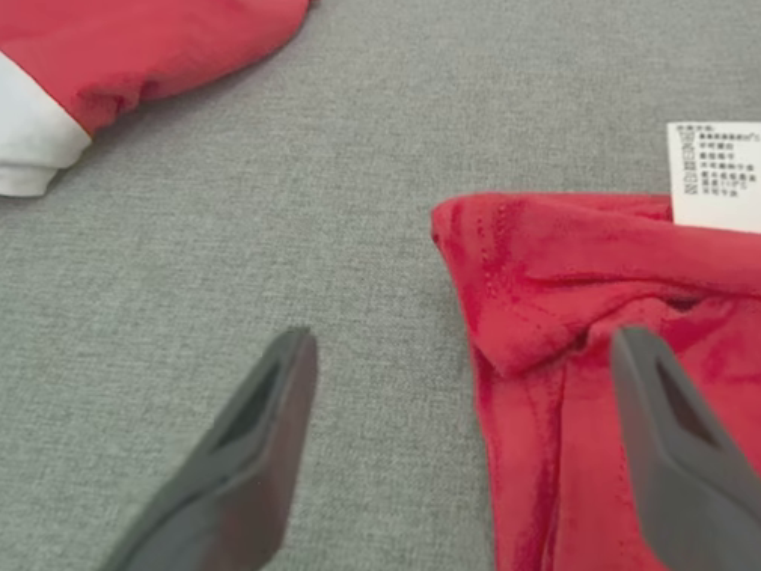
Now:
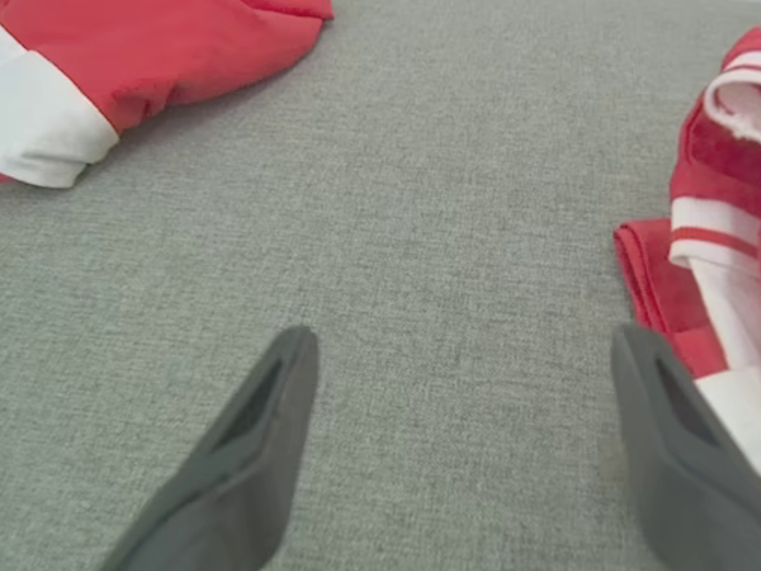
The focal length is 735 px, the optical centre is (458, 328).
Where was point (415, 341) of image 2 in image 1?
[412, 350]
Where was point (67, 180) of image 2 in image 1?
[36, 187]
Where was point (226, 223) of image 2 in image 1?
[207, 227]
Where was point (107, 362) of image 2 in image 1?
[80, 387]
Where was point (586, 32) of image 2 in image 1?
out of view
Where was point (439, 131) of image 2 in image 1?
[435, 114]
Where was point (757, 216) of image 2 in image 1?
moved
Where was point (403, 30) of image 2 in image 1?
[395, 6]
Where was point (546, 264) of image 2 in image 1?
hidden
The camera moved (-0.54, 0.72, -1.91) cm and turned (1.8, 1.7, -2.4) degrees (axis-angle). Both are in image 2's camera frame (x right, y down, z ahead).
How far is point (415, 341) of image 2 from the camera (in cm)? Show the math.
In image 1: (412, 350)
Lens distortion: small
With the camera's turn undone = (412, 350) rotated by (-1.8, -1.7, 2.4) degrees = (389, 371)
Parallax in y = 371 - 341 = 30 px
Pixels from centre = 371 - 328 = 43 px
Depth = (focal length · move down - pixels from centre · move ahead) / parallax = (735 · 0.72 - 43 · (-1.91)) / 30 = (529.2 - (-82.13)) / 30 = 611.33 / 30 = 20.4 cm
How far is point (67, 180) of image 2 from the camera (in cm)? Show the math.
In image 1: (36, 187)
Lens distortion: small
With the camera's turn undone = (36, 187) rotated by (-1.8, -1.7, 2.4) degrees = (15, 190)
Parallax in x = 15 - 67 = -52 px
Pixels from centre = 15 - 458 = -443 px
Depth = (focal length · move right - pixels from centre · move ahead) / parallax = (735 · (-0.54) - (-443) · (-1.91)) / (-52) = (-396.9 - 846.13) / (-52) = -1243.03 / (-52) = 23.9 cm
